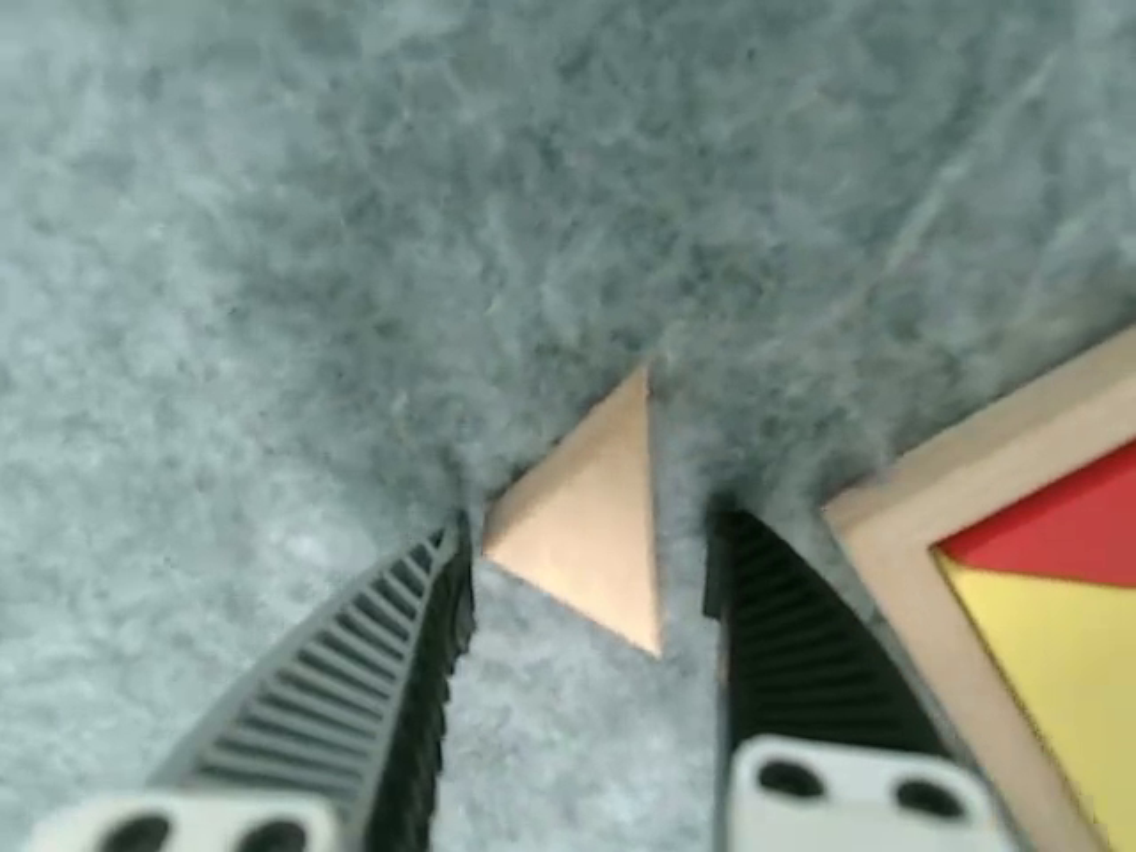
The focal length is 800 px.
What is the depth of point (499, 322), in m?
0.109
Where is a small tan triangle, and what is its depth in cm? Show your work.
Position in the image: (595, 506)
Opposite edges: (487, 519), (652, 511)
Size in the image = sqrt((652 - 487)^2 + (519 - 511)^2) = 165 px
True size ≈ 2.5 cm
Depth = focal length * true size / size in the image = 800 * 2.5 / 165 = 12.1 cm
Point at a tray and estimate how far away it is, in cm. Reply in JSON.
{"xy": [994, 469], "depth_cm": 11.2}
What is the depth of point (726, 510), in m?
0.123
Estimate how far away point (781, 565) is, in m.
0.108
